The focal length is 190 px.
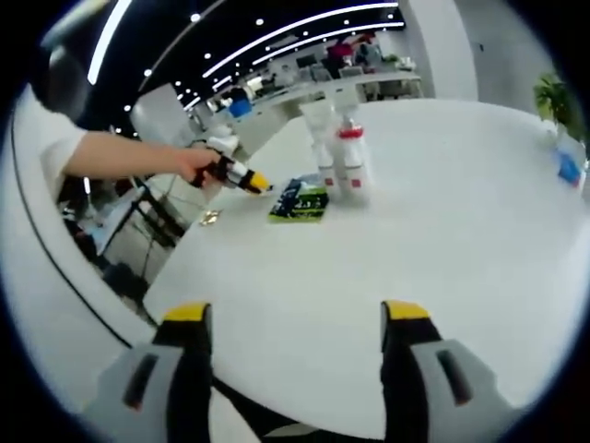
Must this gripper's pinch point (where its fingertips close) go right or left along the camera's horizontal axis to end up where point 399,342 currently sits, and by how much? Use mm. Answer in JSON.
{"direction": "right", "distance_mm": 32}

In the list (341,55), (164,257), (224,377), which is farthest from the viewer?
(341,55)

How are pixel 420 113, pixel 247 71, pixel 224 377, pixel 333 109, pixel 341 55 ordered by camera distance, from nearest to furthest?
pixel 224 377 → pixel 333 109 → pixel 420 113 → pixel 341 55 → pixel 247 71

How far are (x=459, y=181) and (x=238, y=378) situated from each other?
494 mm

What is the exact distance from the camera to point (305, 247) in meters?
0.31

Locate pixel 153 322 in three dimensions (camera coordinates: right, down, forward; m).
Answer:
(-0.320, 0.231, 0.295)

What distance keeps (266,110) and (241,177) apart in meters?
2.42

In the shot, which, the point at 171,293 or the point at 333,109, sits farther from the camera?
the point at 171,293

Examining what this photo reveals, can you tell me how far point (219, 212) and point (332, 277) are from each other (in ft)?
1.27

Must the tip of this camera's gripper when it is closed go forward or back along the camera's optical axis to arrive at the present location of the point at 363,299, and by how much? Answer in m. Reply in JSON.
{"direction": "forward", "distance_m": 0.085}

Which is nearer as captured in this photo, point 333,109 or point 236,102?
point 333,109

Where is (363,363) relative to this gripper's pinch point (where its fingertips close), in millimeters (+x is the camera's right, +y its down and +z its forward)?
(61, 100, 28)

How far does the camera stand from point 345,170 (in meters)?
0.29

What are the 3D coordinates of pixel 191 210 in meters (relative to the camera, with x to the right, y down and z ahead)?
(-1.137, -0.091, 1.868)

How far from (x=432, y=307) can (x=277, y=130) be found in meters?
2.79

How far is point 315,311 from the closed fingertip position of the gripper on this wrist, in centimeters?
11.6

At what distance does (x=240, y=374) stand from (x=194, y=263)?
0.28 meters

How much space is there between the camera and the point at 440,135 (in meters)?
0.40

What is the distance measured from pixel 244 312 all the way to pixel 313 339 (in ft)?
0.38

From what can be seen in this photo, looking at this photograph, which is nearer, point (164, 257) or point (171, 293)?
point (171, 293)

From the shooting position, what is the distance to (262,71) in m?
4.14

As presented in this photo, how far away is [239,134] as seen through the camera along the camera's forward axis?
2761mm

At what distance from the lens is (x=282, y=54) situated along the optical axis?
3893 millimetres

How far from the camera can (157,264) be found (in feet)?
4.43

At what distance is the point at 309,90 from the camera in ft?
7.51

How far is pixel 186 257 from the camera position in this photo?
1.389 feet

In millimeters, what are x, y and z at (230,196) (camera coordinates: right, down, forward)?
(-201, -71, 566)
